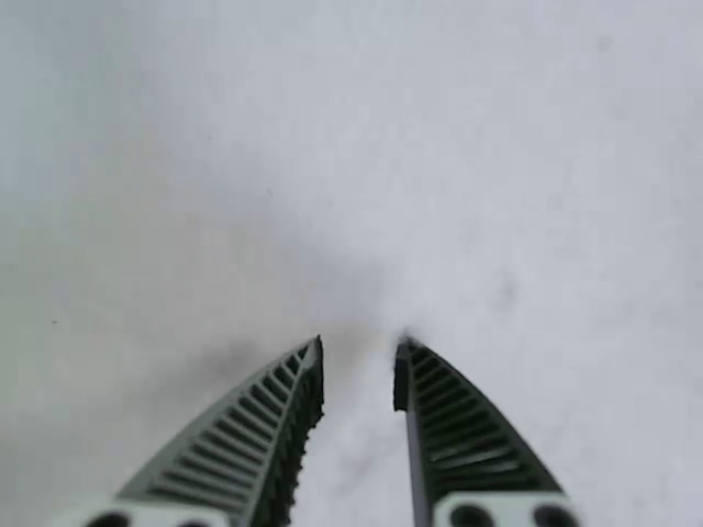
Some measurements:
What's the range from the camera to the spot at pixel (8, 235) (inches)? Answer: It's roughly 5.3 in from the lens.
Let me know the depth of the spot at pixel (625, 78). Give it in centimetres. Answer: Depth: 14.6 cm.
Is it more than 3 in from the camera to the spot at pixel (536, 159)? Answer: Yes
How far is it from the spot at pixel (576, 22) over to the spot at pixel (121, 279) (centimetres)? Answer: My estimate is 14.9 cm.
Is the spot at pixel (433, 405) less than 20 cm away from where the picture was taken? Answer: Yes
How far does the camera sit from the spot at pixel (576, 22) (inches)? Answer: 5.8 in.
